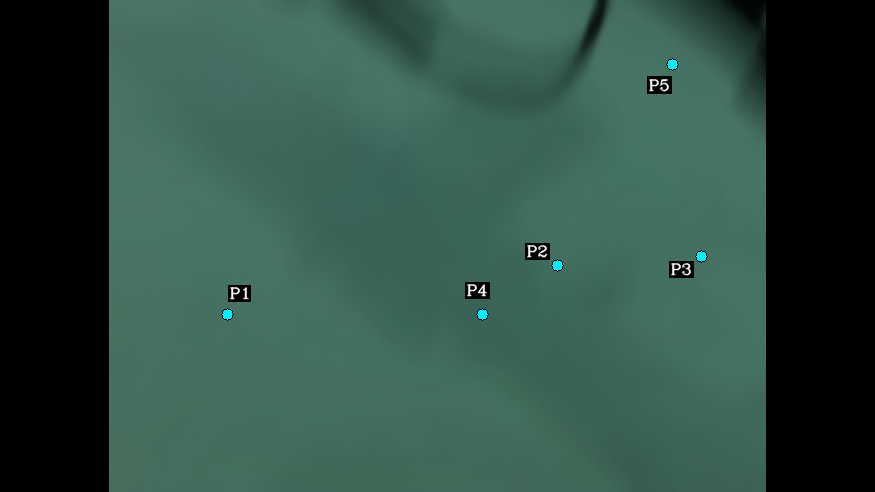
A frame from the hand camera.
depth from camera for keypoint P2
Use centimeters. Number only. 42.3
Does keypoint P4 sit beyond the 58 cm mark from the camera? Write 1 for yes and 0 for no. 0
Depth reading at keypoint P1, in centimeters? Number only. 35.8
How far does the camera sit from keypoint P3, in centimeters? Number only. 45.5
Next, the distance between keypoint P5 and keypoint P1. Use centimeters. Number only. 25.4
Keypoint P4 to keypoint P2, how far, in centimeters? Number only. 4.1
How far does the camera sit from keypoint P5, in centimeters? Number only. 54.4
